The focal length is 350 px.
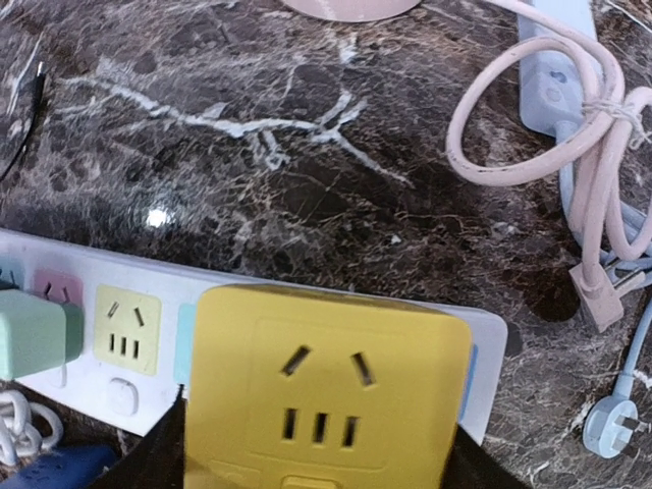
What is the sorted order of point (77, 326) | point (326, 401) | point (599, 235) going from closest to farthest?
point (326, 401)
point (599, 235)
point (77, 326)

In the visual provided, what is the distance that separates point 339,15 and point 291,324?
0.167 m

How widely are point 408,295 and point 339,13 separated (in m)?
0.151

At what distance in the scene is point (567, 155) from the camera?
0.090m

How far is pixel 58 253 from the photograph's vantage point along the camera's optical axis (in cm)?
13.1

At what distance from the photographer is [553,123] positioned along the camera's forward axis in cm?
14.0

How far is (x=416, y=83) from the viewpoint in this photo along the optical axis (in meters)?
0.161

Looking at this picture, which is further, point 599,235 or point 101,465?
point 101,465

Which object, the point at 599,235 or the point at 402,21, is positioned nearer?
the point at 599,235

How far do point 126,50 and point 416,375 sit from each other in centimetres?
22.3

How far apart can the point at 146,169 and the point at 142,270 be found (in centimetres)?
6.2

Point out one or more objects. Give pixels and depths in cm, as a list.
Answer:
- yellow plug (321,387): 6.8 cm

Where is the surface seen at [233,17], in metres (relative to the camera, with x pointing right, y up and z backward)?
(-0.047, 0.130, -0.167)

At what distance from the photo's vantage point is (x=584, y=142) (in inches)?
3.38

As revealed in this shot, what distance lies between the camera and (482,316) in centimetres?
12.9

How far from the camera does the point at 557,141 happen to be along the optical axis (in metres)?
0.140

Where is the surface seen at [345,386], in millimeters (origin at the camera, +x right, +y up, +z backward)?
(6, -29, -68)

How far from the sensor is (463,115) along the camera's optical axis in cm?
15.2
